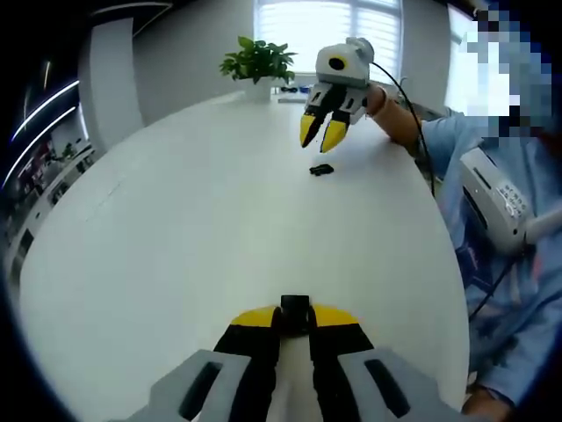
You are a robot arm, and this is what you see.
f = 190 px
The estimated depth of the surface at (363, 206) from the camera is 198 mm.
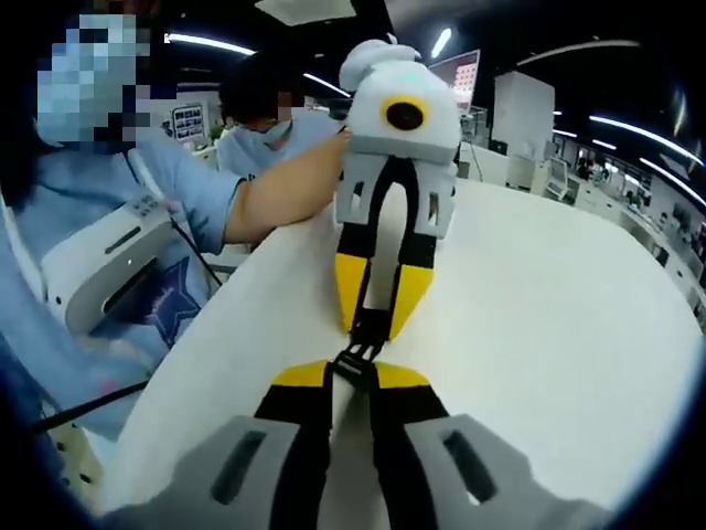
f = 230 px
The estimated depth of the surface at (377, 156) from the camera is 133 mm.
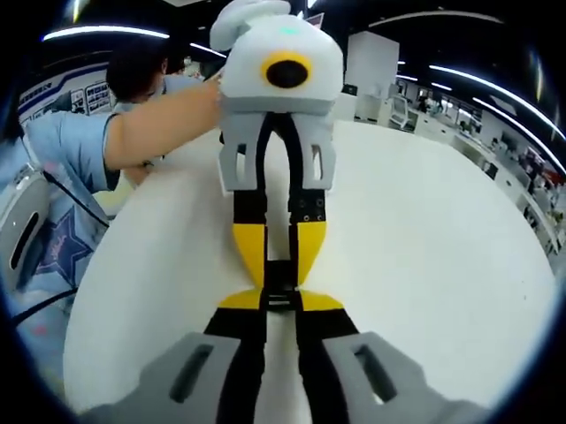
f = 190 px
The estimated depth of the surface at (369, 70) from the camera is 2950 mm.
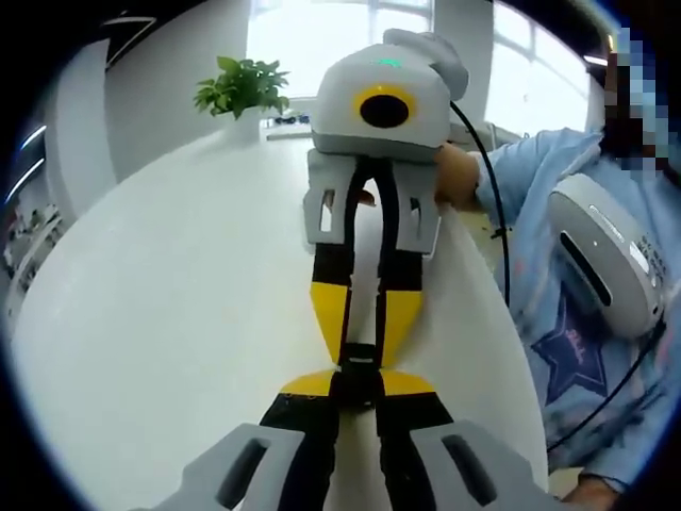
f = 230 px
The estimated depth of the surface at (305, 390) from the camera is 84 mm.
